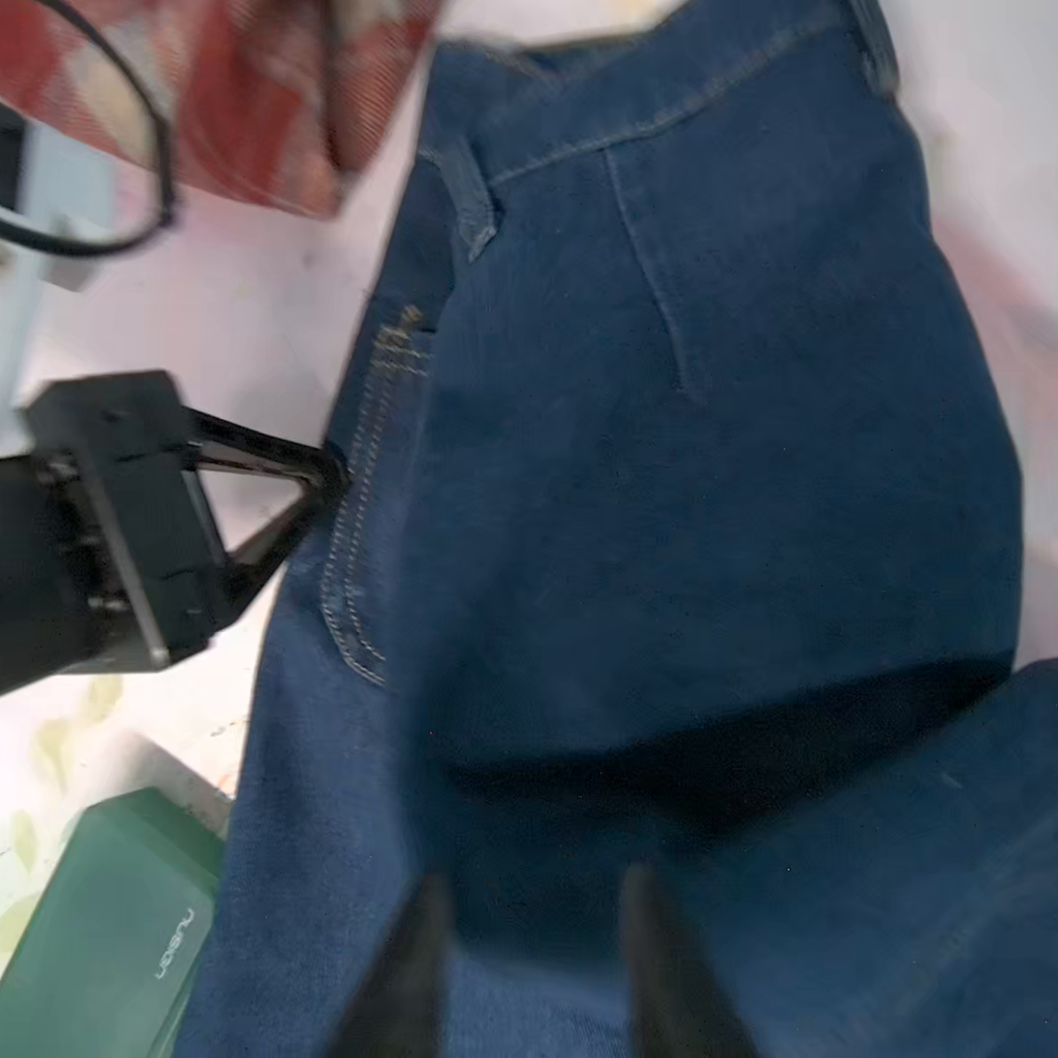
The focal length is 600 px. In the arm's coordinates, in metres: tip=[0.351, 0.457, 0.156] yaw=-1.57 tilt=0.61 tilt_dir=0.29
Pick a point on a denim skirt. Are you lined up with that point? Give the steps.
Denim skirt: pixel (720, 455)
Going straight down, the gripper lands at: (519, 887)
Error right in the image ≈ 0.048 m
Error up in the image ≈ 0.089 m
Image right, in the arm's axes = (cos(yaw), sin(yaw)) = (cos(-1.57), sin(-1.57)) = (0.001, -1.000)
Image up, in the arm's axes = (-sin(yaw), cos(yaw)) = (1.000, 0.001)
Move = error right × image right + error up × image up = 0.048 × (0.001, -1.000) + 0.089 × (1.000, 0.001) = (0.089, -0.048) m
New position = tip + move = (0.351, 0.457) + (0.089, -0.048) = (0.440, 0.409) m
Length of the move = √(0.089² + (-0.048)²) = 0.101 m
Lined up (within 0.02 m)? 0.101 ≥ 0.02, so no
